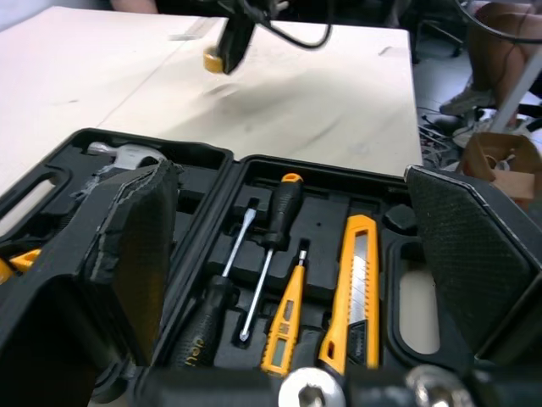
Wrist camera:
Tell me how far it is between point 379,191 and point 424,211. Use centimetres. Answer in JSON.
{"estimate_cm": 21.6}

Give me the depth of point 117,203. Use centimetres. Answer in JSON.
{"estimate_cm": 6.5}

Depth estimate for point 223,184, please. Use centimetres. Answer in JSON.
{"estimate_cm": 30.6}

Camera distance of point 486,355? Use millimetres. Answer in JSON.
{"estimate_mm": 67}

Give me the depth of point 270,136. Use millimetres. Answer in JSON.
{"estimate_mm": 410}

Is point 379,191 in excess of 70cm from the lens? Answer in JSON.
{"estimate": false}

